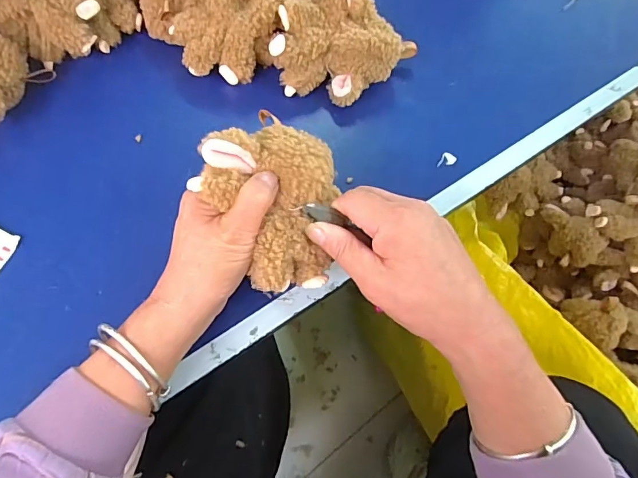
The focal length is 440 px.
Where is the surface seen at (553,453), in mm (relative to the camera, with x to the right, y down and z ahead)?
(138, 126, 284)

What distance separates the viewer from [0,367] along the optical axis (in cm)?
32.8

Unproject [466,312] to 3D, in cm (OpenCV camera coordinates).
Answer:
(8.9, 4.4, 28.1)

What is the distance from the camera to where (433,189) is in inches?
16.62

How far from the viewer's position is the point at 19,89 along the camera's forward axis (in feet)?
1.310

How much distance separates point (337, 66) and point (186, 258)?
24.8 centimetres

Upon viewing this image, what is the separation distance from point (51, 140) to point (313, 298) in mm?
297

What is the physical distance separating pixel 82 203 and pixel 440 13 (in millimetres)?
445

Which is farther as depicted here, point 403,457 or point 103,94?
point 403,457

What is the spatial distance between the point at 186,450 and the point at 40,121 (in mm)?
342

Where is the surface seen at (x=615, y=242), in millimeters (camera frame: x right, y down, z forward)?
(433, 2, 687)

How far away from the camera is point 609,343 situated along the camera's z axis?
62.8 cm

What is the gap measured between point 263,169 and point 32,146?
0.849ft

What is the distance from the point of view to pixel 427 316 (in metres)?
0.284

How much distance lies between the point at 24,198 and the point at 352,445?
0.695 m

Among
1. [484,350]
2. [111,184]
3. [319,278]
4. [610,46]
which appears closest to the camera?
[484,350]

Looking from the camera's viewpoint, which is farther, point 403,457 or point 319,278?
point 403,457

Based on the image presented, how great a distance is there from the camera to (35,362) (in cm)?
33.2

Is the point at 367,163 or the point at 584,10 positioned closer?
the point at 367,163

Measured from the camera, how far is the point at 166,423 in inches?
15.50

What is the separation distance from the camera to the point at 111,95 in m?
0.426

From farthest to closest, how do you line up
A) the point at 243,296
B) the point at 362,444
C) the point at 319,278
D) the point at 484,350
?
the point at 362,444
the point at 243,296
the point at 319,278
the point at 484,350

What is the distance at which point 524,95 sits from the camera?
0.466 metres
